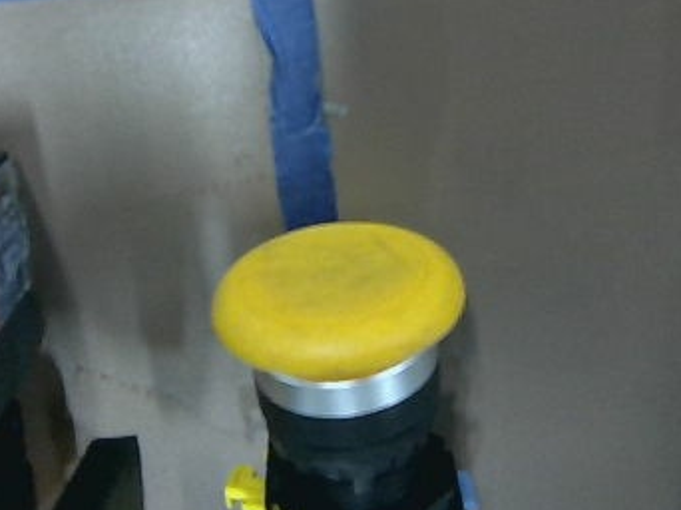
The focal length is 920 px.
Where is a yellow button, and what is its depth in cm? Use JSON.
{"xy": [341, 299], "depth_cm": 13.7}
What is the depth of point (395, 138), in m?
0.157
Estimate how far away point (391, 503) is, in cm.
14.8
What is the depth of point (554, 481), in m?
0.178
